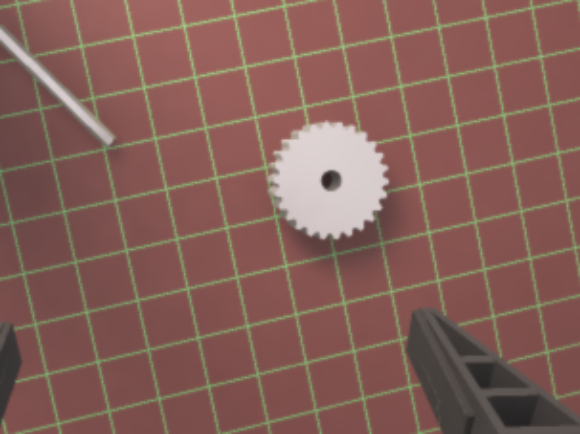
Question: Tell me how far it is between the point at column 121, row 39 and the gear at column 345, row 186. I need it in inches.
Answer: roughly 3.9 inches

Question: How far back from the lens is the point at column 295, row 291 (inches)?
Answer: roughly 9.0 inches

Question: Please estimate how far the point at column 515, row 241 lies from the point at column 79, row 333. I need it in inches.
Answer: roughly 6.8 inches

Question: Which is at a greater distance from the camera, the point at column 515, row 241 or the point at column 79, row 333?
Answer: the point at column 515, row 241

Question: How far off is the point at column 295, row 291 from the point at column 138, row 327 (inches)?
Answer: roughly 2.4 inches

Question: What's the straight distance from the point at column 358, row 169 over to the point at column 412, row 123 (inches)?
Answer: roughly 1.3 inches

